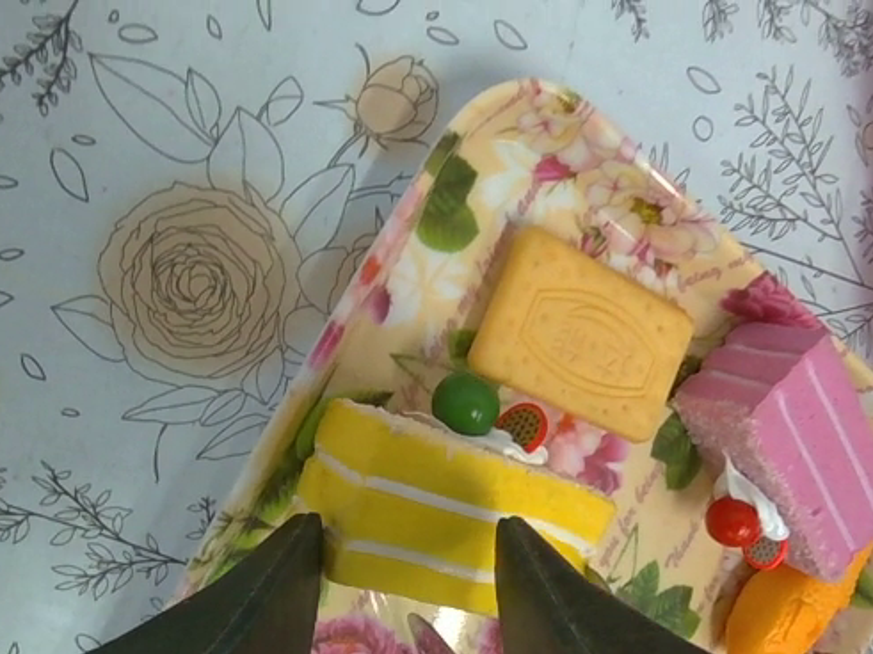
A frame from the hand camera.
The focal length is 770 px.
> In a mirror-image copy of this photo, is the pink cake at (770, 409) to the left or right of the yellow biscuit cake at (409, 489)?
left
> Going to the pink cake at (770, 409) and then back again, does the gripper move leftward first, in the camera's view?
no
